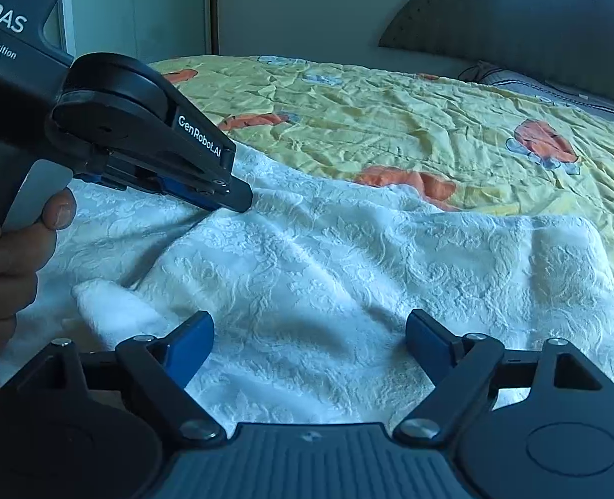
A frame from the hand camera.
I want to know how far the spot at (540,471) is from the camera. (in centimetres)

4.3cm or so.

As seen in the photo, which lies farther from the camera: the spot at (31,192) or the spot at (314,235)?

The spot at (314,235), by depth.

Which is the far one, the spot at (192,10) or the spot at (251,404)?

I think the spot at (192,10).

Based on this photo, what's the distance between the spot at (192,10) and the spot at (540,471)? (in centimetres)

The distance is about 164.8cm.

